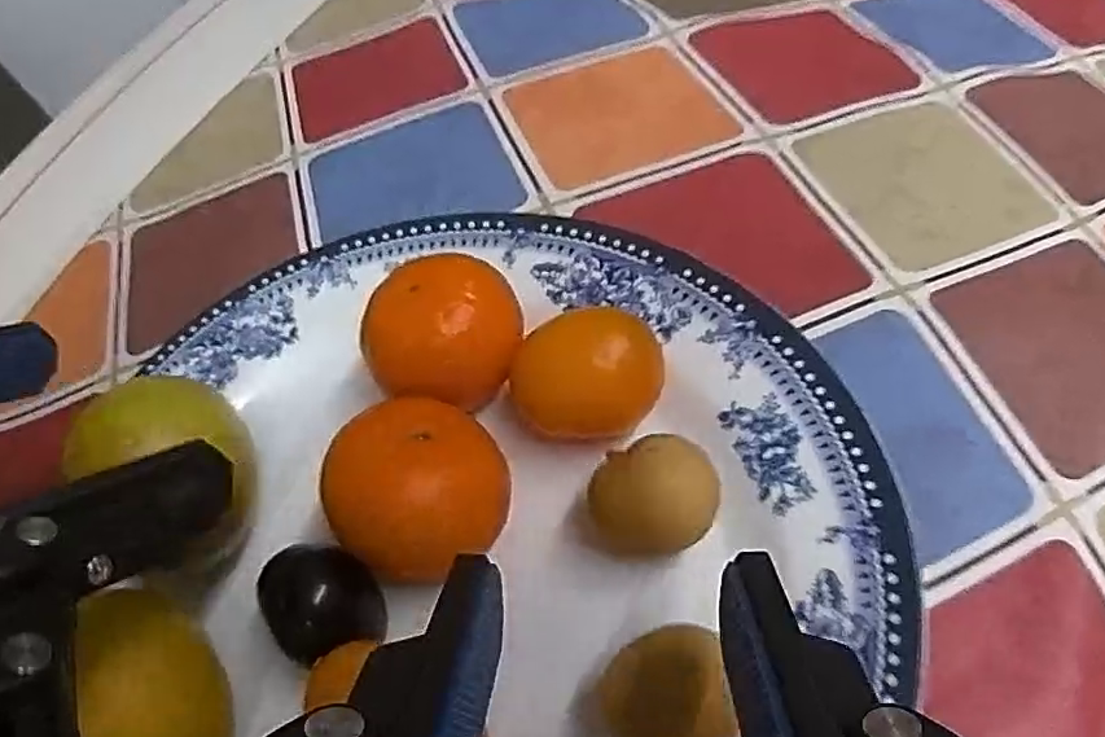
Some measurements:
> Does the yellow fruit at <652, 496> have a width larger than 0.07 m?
No.
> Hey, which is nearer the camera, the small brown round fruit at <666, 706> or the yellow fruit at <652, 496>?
small brown round fruit
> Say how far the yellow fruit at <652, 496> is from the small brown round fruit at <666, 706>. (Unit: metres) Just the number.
0.042
